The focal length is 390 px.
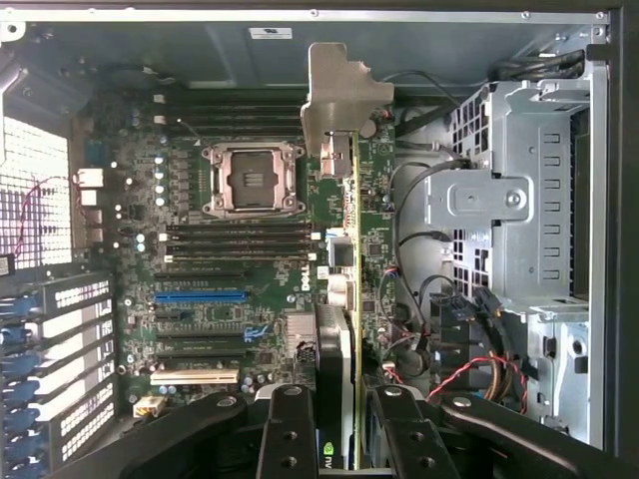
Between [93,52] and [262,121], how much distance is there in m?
0.151

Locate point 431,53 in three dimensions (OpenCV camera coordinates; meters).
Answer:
(0.091, -0.154, 0.315)

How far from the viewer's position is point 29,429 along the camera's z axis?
0.286 metres

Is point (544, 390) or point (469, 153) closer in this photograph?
point (544, 390)

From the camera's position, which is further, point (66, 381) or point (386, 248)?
point (386, 248)

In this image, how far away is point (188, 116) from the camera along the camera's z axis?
1.276 feet

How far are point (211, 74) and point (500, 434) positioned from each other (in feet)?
1.222

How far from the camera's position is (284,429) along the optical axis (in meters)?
0.085

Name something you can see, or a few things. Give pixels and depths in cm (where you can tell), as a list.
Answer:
- empty processor socket [253, 178]: 39.4 cm
- drive cage [518, 200]: 32.5 cm
- green motherboard [251, 328]: 39.9 cm
- gpu [345, 250]

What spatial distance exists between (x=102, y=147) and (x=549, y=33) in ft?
1.314

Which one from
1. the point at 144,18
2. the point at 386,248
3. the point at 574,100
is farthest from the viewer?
the point at 386,248

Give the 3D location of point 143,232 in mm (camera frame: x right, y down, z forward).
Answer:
(-177, -12, 394)

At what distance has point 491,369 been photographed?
1.061ft

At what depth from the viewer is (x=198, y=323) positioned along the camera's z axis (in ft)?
1.313

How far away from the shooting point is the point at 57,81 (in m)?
0.298

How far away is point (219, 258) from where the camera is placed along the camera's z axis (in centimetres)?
39.4

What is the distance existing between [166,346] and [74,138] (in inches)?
8.63

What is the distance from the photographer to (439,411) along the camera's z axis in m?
0.100
